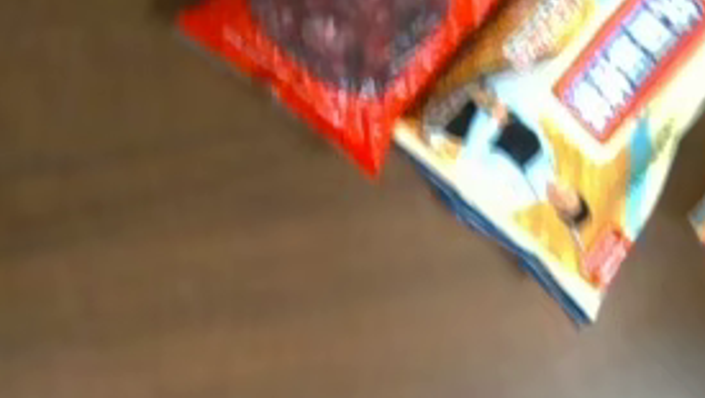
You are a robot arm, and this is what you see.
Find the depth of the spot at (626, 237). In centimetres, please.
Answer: 39
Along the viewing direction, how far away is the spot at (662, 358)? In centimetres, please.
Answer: 44
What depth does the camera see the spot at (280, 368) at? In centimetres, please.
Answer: 41
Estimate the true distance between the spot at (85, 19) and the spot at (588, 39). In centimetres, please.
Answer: 24
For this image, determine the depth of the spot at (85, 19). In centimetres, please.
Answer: 40
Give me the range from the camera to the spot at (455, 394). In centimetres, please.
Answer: 42
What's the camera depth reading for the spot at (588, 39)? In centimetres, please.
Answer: 40
